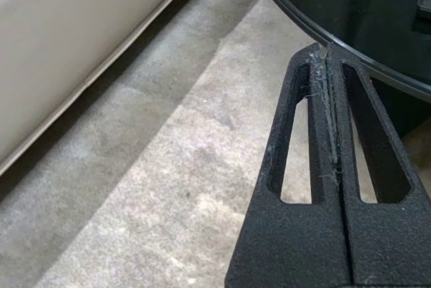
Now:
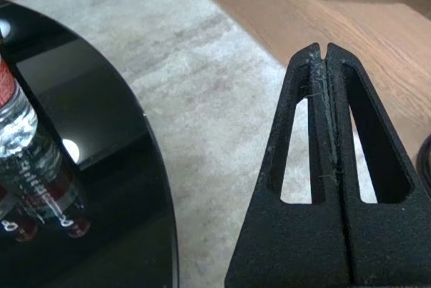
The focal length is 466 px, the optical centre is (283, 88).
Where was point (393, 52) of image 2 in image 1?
hidden
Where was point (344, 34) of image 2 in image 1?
out of view
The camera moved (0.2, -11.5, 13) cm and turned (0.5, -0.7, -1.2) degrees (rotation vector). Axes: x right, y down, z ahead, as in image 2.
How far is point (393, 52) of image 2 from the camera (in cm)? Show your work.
Match in image 1: hidden, so can't triangulate
Depth by eye ~ 121.4 cm
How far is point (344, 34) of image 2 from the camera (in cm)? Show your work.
Match in image 1: out of view, so can't triangulate
Depth by eye ~ 126.4 cm
